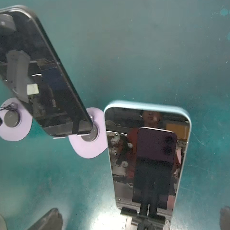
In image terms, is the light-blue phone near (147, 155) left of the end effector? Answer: no
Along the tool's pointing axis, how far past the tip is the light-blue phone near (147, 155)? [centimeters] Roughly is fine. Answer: 7 cm
